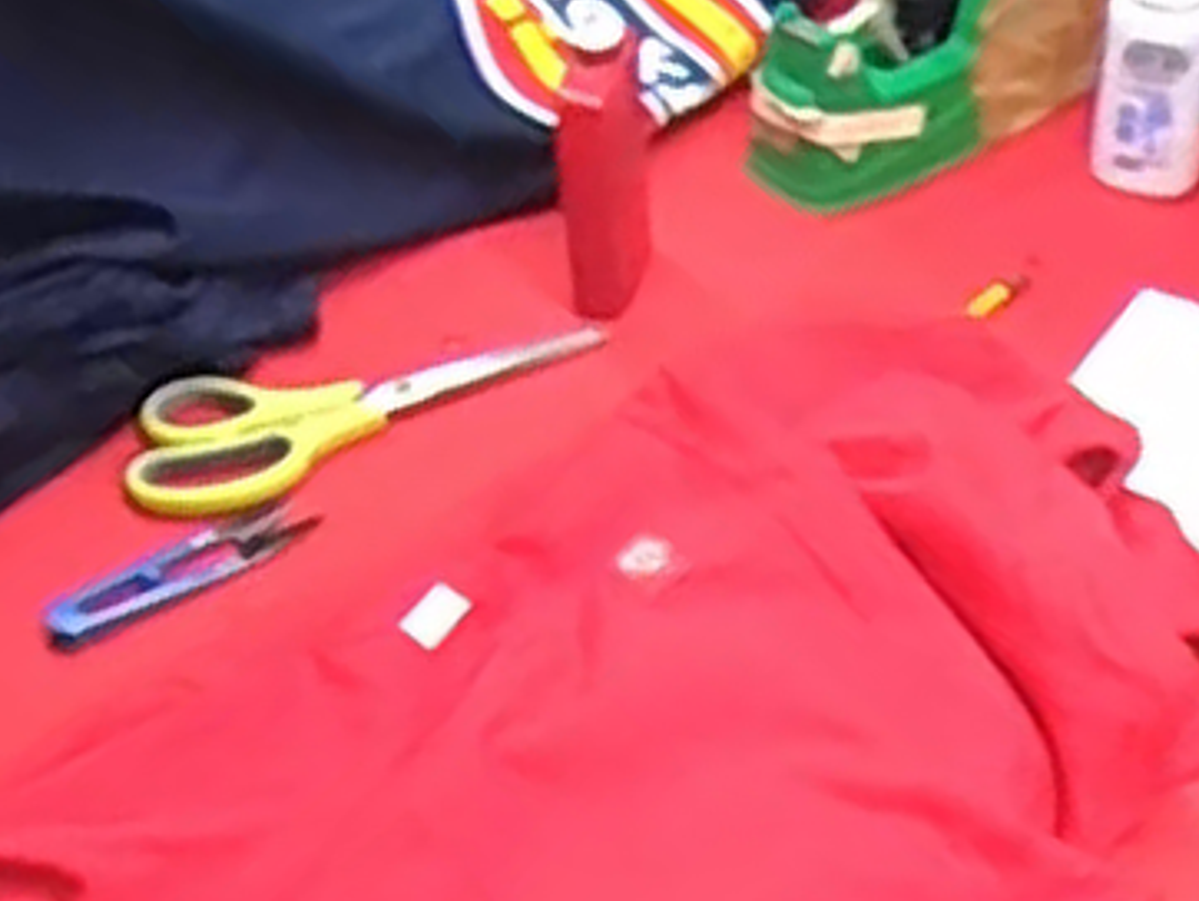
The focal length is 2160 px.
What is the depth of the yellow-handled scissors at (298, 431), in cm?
82.4
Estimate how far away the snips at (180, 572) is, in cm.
76.2
